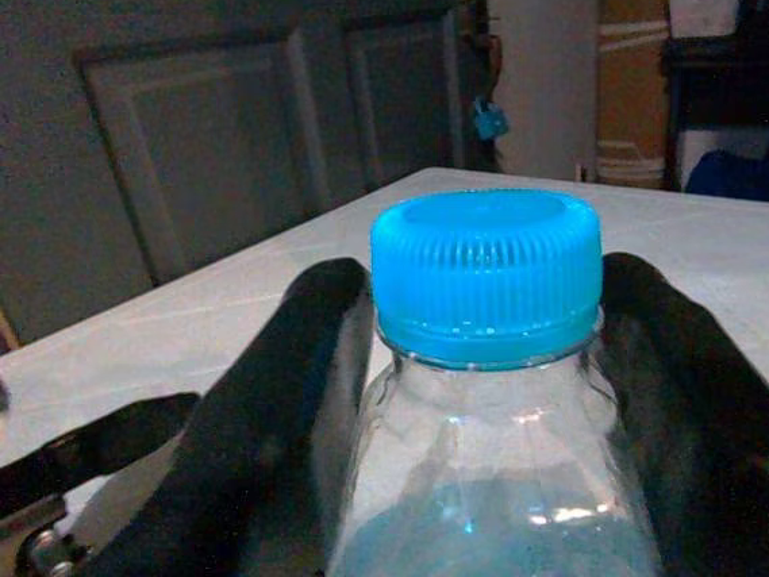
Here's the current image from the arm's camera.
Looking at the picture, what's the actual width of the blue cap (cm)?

about 3.3cm

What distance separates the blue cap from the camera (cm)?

about 6.7cm

